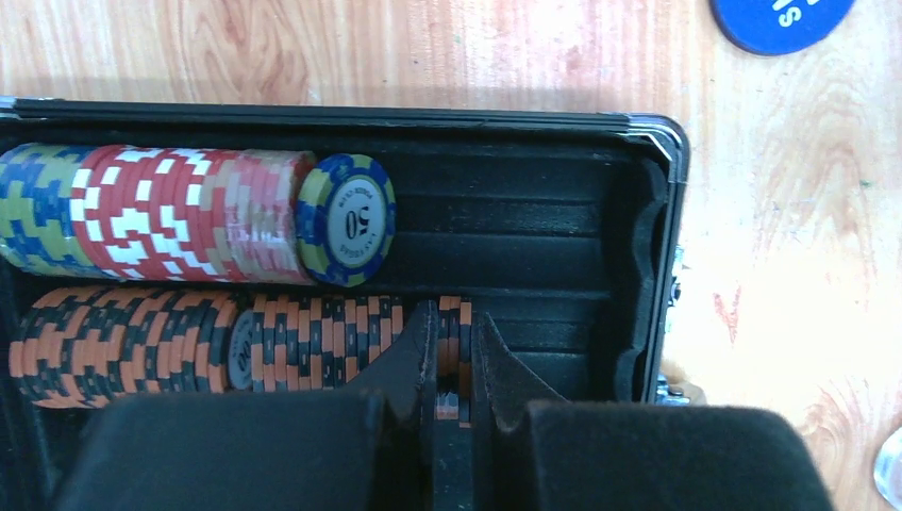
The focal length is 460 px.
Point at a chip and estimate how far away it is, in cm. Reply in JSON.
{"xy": [346, 197], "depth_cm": 13.2}
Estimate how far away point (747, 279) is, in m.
0.174
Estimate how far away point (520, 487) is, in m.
0.040
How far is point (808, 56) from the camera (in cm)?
15.4
